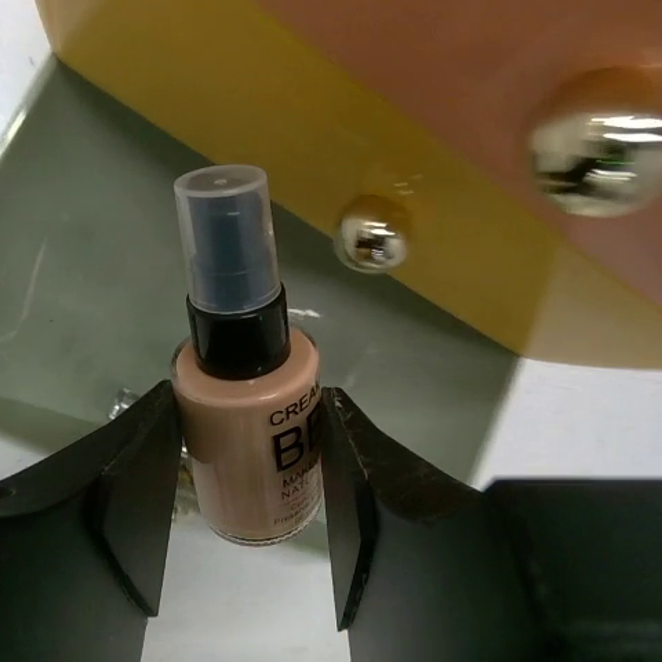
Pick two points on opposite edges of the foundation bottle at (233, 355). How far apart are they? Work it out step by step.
True size ≈ 3.5 cm
Edge pixels: (174, 356), (317, 354)
Size in the image = √((317 - 174)² + (356 - 354)²) = 143 px
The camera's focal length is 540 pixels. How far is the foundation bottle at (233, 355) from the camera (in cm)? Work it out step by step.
Depth = focal length · true size / size in the image = 540 · 3.5 / 143 = 13.2 cm
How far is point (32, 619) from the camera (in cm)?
6.3
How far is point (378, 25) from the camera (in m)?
0.096
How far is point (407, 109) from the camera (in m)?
0.113
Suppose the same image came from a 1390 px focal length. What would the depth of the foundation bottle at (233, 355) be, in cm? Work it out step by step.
Depth = focal length · true size / size in the image = 1390 · 3.5 / 143 = 34.0 cm
